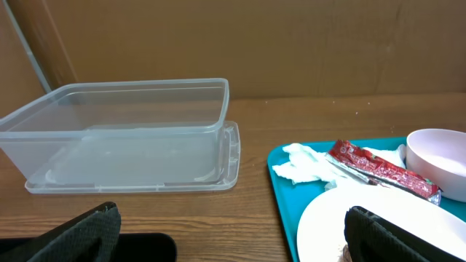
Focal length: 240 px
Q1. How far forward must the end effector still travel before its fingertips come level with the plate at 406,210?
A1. ~13.0 centimeters

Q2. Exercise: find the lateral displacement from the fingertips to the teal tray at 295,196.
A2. Right 8.1 centimeters

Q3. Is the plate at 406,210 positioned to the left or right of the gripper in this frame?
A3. Right

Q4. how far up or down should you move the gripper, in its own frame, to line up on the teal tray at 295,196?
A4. Down 14.3 centimeters

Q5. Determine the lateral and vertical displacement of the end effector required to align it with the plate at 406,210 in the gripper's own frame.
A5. Right 19.7 centimeters and down 12.7 centimeters

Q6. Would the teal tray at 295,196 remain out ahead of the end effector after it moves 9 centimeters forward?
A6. Yes

